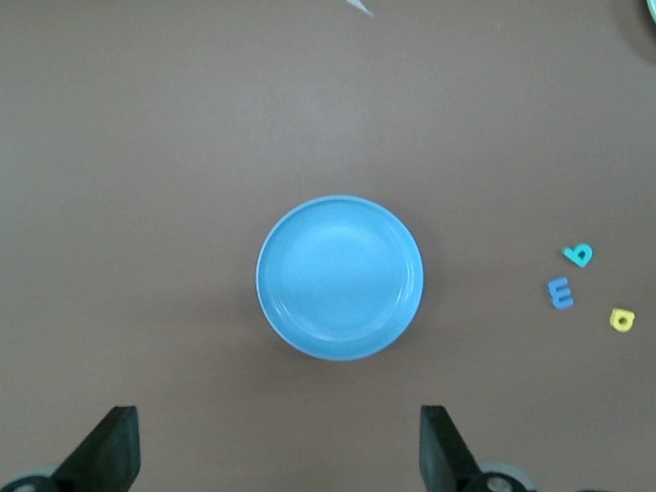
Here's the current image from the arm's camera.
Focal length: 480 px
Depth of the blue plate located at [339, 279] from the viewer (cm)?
Looks like 58.9 centimeters.
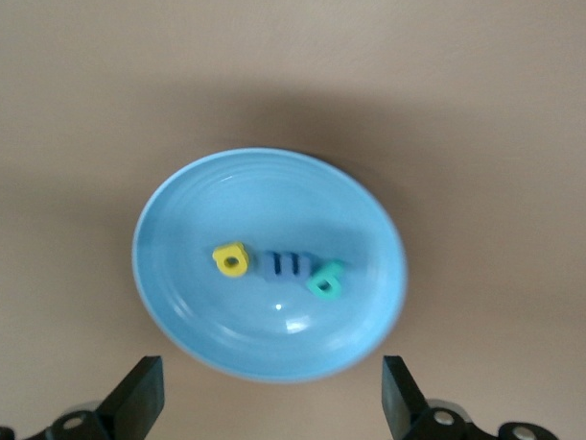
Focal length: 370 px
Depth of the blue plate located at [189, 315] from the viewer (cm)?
Looks like 30.7 centimeters.
